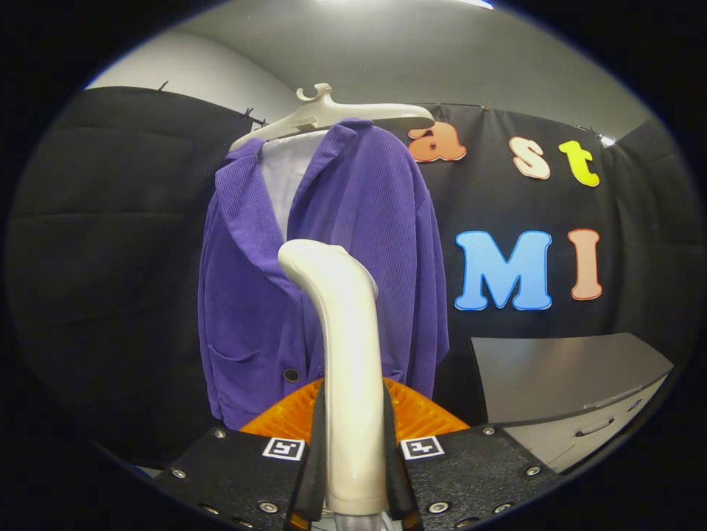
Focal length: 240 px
**How far into the scene is the point at x=451, y=288, counting from the camera (cm)?**
77.2 centimeters.

**Estimate the distance that separates the point at x=227, y=269 and the point at x=178, y=277. Use cm.**
59.0 centimeters.

**What depth would a depth sensor at the camera report for the point at x=227, y=269 (cm)?**
31.3 centimeters.

